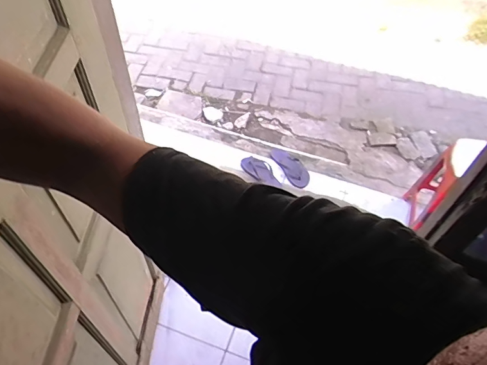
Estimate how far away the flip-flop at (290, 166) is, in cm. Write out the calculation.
Edge pixels: (274, 148), (304, 187)
Physical size: about 24.3 cm
Size in pixels = sqrt((304 - 274)^2 + (187 - 148)^2) = 49 px
Focal length: about 390 px
Distance from the camera = focal length * physical size / size in pixels = 390 * 24.3 / 49 = 193.4 cm
